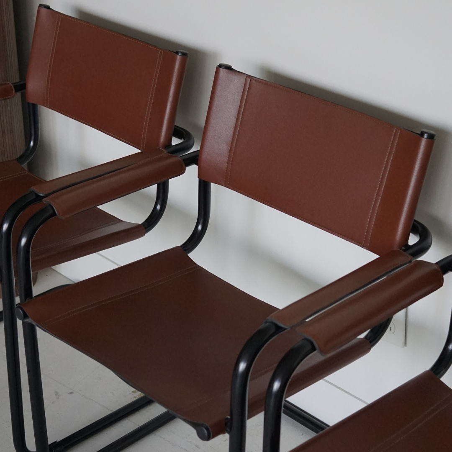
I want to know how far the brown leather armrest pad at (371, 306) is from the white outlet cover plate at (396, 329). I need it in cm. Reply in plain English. From the brown leather armrest pad at (371, 306) to the white outlet cover plate at (396, 329) it is 54.0 cm.
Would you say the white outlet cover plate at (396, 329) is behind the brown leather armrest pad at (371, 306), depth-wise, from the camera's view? Yes
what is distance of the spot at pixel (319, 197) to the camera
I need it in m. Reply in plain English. From the lens, the spot at pixel (319, 197) is about 2.062 m away.
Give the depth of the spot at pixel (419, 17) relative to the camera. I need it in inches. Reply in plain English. The z-distance from the camera to the spot at pixel (419, 17) is 77.3 in.
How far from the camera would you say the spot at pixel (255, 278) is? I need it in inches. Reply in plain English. Seen from the camera, the spot at pixel (255, 278) lies at a depth of 98.2 in.
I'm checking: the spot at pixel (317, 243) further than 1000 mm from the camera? Yes
